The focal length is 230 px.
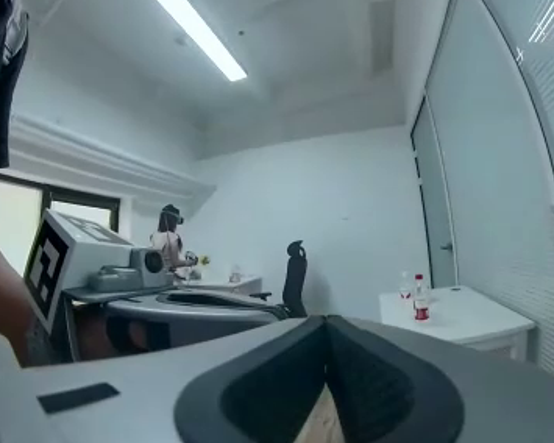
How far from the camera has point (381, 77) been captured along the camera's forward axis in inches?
102.66

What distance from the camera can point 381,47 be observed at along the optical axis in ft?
7.553

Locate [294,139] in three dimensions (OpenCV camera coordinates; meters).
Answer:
(0.206, -1.083, 3.023)

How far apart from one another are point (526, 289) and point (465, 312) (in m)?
0.306

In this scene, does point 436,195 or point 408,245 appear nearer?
point 436,195

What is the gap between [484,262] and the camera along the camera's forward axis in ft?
3.210

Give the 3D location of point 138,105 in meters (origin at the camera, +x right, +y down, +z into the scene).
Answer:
(-1.777, -1.382, 2.635)

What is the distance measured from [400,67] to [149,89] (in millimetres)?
3150

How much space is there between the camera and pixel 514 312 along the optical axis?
2.223 ft

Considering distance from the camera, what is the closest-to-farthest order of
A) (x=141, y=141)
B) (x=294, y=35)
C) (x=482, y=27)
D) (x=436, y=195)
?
(x=482, y=27)
(x=436, y=195)
(x=294, y=35)
(x=141, y=141)

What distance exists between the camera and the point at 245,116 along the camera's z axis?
3361 mm

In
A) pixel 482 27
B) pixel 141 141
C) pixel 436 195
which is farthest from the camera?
pixel 141 141

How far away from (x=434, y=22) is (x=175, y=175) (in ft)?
9.571

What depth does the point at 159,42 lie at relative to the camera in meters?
2.233

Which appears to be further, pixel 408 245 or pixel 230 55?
pixel 408 245

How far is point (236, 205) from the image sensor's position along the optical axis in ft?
10.721

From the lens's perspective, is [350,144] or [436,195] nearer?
[436,195]

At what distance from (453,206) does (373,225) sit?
1211mm

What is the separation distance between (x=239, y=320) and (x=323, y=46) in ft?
10.281

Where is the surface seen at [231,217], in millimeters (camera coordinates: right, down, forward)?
(-620, -49, 3278)

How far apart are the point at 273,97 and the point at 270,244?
208.8 centimetres

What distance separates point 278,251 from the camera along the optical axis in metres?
2.992

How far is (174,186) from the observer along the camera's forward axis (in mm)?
3033
